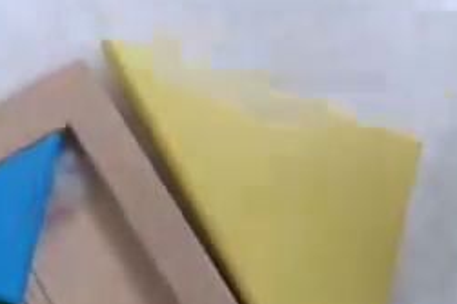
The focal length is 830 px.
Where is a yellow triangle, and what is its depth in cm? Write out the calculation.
Pixel: (295, 190)
Edges: (219, 256), (418, 143)
Size in the image = sqrt((418 - 219)^2 + (256 - 143)^2) = 229 px
Actual size: about 4.4 cm
Depth = focal length * actual size / size in the image = 830 * 4.4 / 229 = 15.9 cm
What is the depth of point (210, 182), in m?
0.155
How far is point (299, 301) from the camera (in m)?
0.157
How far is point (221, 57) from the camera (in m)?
0.156
